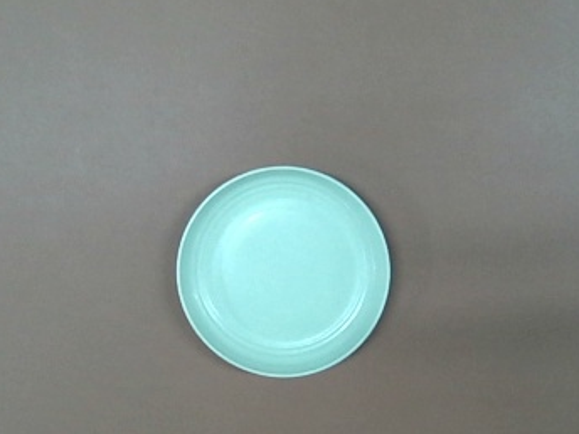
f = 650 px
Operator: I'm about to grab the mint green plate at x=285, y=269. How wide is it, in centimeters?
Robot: 19.9
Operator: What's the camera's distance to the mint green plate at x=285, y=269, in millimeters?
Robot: 631
